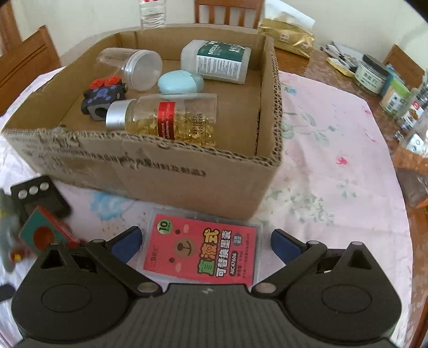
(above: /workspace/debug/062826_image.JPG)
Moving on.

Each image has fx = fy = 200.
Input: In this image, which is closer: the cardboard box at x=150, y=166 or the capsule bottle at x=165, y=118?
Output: The cardboard box
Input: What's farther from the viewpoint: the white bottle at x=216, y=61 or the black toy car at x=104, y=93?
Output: The white bottle
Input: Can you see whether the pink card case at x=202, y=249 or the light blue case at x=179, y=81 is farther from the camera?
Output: The light blue case
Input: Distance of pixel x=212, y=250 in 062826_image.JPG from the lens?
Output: About 13.6 cm
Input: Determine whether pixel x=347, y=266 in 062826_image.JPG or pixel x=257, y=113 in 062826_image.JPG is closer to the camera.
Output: Pixel x=347, y=266 in 062826_image.JPG
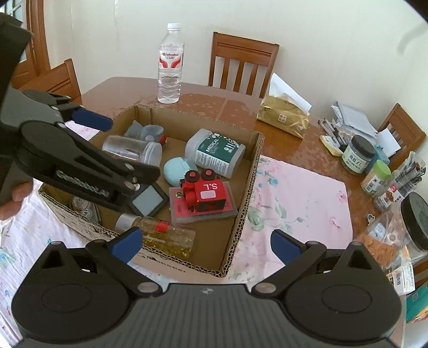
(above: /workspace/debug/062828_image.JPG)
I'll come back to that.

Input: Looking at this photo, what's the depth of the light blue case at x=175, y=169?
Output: About 29.4 cm
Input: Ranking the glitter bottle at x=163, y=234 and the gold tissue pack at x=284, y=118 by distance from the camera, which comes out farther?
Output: The gold tissue pack
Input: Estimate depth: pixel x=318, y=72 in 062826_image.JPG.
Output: About 31.1 cm
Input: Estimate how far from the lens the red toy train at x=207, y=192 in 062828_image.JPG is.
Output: About 24.2 cm
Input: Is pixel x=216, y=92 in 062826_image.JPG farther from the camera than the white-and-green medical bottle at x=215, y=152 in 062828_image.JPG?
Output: No
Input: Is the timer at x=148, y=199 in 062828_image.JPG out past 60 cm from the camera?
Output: No
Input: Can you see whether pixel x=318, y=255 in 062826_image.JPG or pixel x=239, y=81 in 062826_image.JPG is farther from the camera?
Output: Pixel x=239, y=81 in 062826_image.JPG
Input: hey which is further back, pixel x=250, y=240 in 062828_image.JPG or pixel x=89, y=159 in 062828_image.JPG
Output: Pixel x=250, y=240 in 062828_image.JPG
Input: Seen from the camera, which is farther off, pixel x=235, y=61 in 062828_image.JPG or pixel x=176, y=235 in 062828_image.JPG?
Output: Pixel x=235, y=61 in 062828_image.JPG
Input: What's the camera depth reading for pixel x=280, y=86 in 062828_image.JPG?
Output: About 41.0 cm
